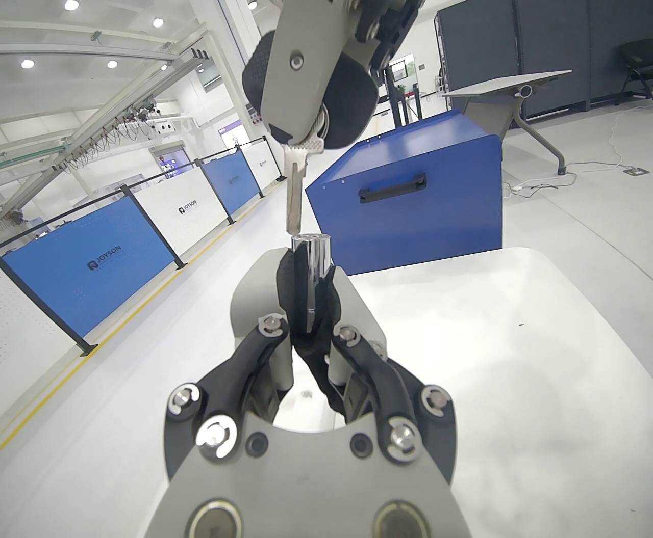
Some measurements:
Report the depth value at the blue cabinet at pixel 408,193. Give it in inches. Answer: Looks like 20.7 inches.
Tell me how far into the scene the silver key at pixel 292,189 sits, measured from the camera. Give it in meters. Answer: Around 0.121 meters.
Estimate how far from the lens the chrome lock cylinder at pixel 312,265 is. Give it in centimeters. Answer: Looks like 12.2 centimeters.
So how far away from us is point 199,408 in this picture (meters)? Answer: 0.068 meters.
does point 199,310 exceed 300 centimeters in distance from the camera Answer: Nope
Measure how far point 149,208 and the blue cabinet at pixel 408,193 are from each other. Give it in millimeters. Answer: approx 3563 millimeters
